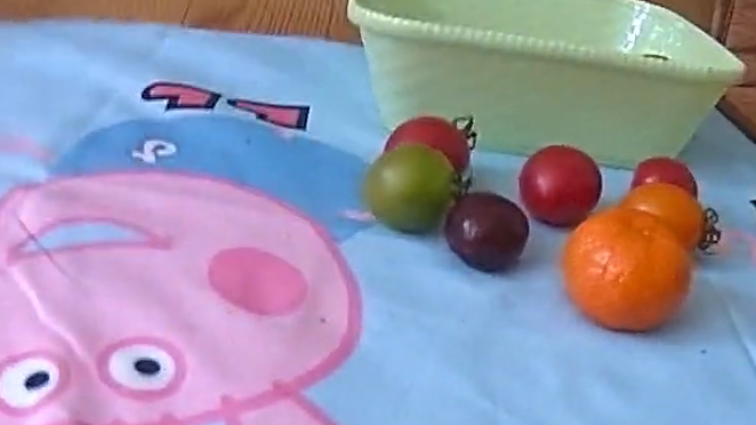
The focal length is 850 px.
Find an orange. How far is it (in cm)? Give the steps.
Location: (625, 266)
Opposite edges: (578, 225), (671, 317)
Size in the image = √((671 - 578)² + (317 - 225)²) = 131 px
Real size ≈ 3.8 cm
Distance from the camera = focal length × real size / size in the image = 850 × 3.8 / 131 = 24.7 cm
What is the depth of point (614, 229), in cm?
24.7
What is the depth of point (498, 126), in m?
0.346
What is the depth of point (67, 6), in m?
0.464
